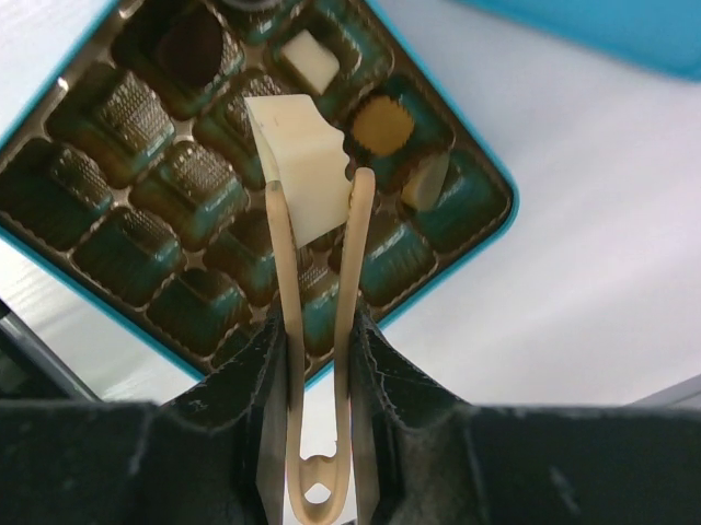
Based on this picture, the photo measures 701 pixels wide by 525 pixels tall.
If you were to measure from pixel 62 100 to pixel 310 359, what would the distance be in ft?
0.55

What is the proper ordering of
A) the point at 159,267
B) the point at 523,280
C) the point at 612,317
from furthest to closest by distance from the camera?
the point at 612,317, the point at 523,280, the point at 159,267

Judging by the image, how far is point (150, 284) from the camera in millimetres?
238

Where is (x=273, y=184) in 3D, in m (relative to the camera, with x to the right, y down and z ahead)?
(-0.017, -0.017, 0.101)

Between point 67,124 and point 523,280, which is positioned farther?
point 523,280

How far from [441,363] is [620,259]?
0.13m

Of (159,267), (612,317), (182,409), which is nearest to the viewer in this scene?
(182,409)

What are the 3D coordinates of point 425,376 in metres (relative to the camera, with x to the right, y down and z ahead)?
(0.014, 0.022, 0.092)

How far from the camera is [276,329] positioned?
12.0 cm

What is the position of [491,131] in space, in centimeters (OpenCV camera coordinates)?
(7.7, -7.2, 26.4)

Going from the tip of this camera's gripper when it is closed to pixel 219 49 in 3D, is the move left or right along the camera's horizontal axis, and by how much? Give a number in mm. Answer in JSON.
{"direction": "left", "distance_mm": 47}

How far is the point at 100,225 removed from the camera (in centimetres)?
22.0

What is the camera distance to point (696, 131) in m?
0.28

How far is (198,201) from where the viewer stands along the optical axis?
9.01 inches

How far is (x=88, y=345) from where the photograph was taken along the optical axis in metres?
0.29

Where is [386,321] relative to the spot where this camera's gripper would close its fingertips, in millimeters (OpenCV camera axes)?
(28, 13, 97)

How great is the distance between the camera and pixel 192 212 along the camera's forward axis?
9.01 inches

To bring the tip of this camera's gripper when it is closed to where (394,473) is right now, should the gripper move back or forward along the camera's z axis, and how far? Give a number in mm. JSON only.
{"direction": "back", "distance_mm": 96}

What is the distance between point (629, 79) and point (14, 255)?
356 millimetres

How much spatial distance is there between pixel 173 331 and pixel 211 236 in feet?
0.18

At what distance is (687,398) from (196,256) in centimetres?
38.1

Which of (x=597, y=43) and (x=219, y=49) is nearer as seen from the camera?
(x=219, y=49)

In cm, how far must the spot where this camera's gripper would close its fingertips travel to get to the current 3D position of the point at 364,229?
4.9

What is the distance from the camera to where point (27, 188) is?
0.675 ft

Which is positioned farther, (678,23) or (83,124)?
(678,23)

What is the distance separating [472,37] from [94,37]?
0.573 ft

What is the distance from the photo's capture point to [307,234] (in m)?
0.11
